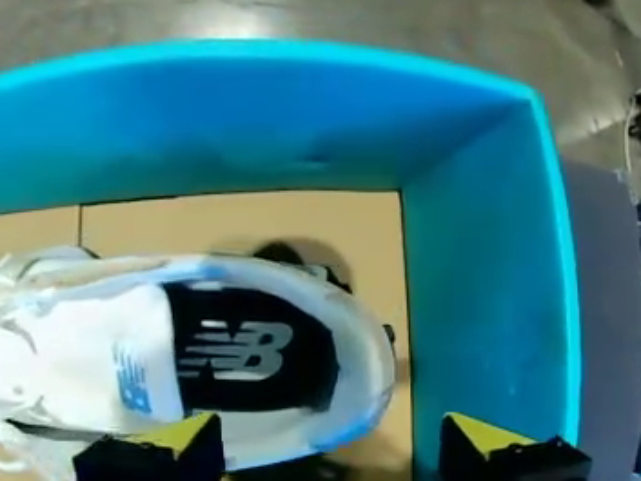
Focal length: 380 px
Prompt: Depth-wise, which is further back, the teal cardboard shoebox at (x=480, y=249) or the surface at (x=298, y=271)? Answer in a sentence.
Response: Comparing the teal cardboard shoebox at (x=480, y=249) with the surface at (x=298, y=271), the object at greater depth is the teal cardboard shoebox at (x=480, y=249).

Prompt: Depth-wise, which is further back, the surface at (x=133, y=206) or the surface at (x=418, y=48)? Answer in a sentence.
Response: Comparing the surface at (x=133, y=206) with the surface at (x=418, y=48), the object at greater depth is the surface at (x=418, y=48).

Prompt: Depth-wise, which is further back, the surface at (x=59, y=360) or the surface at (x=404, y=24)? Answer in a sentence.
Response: Comparing the surface at (x=59, y=360) with the surface at (x=404, y=24), the object at greater depth is the surface at (x=404, y=24).

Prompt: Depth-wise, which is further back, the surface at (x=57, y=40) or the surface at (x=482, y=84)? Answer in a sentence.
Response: Comparing the surface at (x=57, y=40) with the surface at (x=482, y=84), the object at greater depth is the surface at (x=57, y=40).

